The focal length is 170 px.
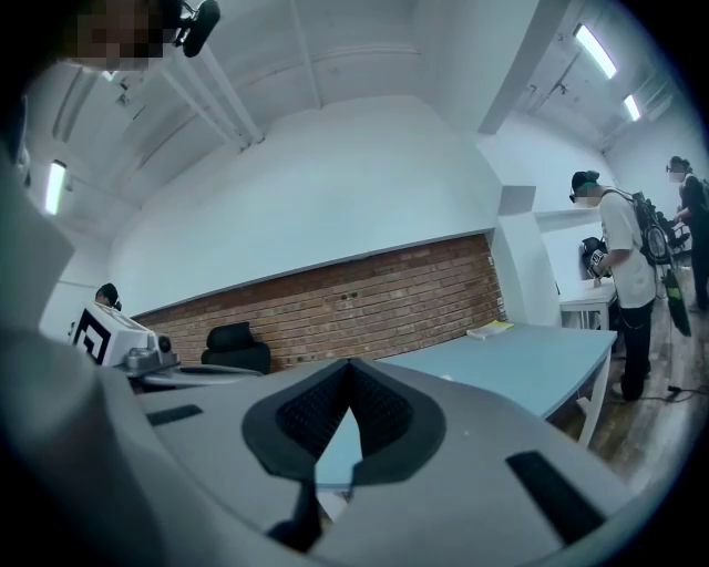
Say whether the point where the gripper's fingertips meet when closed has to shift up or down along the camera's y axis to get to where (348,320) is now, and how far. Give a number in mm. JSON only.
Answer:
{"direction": "down", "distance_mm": 215}

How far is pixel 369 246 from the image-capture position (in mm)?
982

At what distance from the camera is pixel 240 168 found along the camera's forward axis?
3.884ft

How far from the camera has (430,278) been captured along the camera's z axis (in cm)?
105.8

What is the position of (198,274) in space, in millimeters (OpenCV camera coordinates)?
(-1251, -43, 1072)

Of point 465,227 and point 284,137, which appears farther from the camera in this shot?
point 284,137

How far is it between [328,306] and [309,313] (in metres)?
0.141

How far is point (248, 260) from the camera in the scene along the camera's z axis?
1.036 m

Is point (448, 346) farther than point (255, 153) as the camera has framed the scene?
No

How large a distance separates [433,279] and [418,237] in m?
0.308

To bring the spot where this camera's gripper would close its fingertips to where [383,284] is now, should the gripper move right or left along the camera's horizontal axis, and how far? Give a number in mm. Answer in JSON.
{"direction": "right", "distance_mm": 207}

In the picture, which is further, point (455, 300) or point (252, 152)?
point (252, 152)

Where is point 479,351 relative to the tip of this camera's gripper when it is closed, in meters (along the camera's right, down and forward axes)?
(0.645, 0.314, 0.585)

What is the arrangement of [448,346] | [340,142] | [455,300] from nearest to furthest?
[448,346]
[455,300]
[340,142]

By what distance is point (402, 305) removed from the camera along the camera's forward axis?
1.049m

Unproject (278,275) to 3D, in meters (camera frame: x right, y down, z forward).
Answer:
(-0.484, -0.027, 1.032)

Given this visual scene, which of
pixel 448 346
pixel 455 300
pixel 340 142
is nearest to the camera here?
pixel 448 346

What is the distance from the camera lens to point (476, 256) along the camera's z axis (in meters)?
1.048

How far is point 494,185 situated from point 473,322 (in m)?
0.934

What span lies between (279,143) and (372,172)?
0.935 m

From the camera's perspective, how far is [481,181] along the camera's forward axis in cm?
91.0

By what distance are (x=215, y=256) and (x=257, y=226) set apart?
432 mm

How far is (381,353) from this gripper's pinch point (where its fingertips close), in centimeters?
101.9

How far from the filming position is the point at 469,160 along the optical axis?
3.110ft

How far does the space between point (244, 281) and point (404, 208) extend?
1167mm

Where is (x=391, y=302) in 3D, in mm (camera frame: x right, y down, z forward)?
(248, 152, 1057)

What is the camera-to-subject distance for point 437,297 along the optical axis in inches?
40.76
